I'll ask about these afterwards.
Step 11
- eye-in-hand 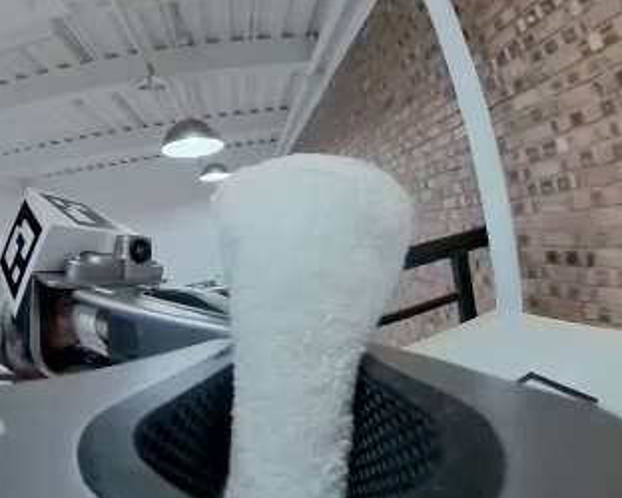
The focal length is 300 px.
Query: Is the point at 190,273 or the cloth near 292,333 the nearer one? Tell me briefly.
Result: It's the cloth near 292,333.
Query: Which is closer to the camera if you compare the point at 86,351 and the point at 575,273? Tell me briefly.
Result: The point at 86,351 is closer.
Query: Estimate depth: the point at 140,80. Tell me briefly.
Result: It's roughly 6.7 ft from the lens.
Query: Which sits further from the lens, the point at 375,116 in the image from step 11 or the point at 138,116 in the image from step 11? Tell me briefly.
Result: The farther one is the point at 138,116 in the image from step 11.
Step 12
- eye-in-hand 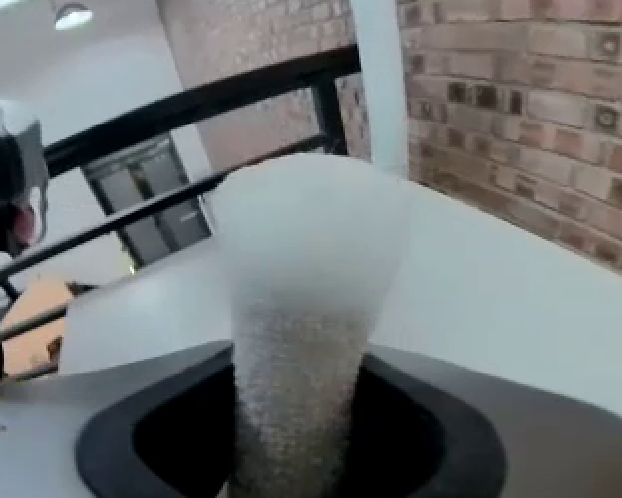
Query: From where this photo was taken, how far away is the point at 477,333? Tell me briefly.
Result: Roughly 0.9 ft from the viewpoint.
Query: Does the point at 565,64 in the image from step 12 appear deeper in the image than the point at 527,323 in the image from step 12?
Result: Yes.
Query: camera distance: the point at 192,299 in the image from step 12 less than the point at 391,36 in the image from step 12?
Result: Yes.
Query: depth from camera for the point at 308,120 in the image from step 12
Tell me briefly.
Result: 4.3 ft, roughly.
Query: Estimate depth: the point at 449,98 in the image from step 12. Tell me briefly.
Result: Close to 2.0 ft.
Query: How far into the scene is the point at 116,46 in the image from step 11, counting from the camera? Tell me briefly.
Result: I'd estimate 6.5 ft.
